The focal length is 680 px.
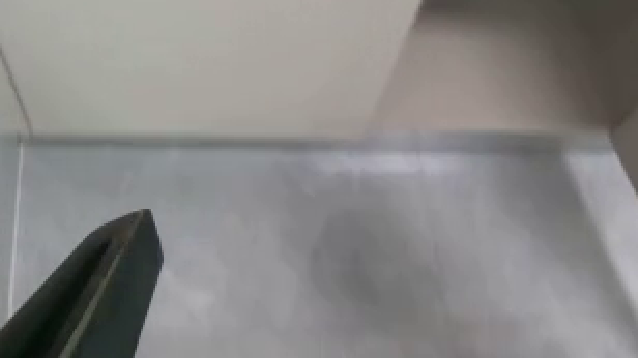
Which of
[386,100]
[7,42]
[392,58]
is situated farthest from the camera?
[386,100]

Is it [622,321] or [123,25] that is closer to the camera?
[123,25]

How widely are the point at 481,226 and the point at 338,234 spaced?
219 mm

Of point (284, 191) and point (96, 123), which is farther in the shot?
point (284, 191)

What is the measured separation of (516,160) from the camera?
1054 millimetres

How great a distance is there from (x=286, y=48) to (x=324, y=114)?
13.6 centimetres

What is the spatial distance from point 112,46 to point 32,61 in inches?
3.10

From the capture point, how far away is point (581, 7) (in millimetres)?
1033

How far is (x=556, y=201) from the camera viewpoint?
1029mm

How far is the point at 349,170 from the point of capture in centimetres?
98.3

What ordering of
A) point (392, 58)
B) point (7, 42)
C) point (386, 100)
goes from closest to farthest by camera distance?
point (7, 42) → point (392, 58) → point (386, 100)

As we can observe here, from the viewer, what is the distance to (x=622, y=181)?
1.075 metres

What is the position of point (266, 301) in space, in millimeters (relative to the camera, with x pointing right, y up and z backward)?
(-70, -160, -864)

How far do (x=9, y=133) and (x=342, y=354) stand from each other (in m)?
0.471

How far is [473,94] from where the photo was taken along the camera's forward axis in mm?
912

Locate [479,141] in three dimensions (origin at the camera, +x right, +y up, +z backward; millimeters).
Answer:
(244, 55, -1029)

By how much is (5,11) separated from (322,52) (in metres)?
0.296

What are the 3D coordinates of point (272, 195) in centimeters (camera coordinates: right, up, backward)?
(-6.6, -2.6, -94.0)

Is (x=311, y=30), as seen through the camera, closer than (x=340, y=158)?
Yes

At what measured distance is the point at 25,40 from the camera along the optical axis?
655mm

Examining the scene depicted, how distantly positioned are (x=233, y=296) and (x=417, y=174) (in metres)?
0.334

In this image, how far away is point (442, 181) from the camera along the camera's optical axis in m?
1.007

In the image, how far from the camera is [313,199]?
950 millimetres
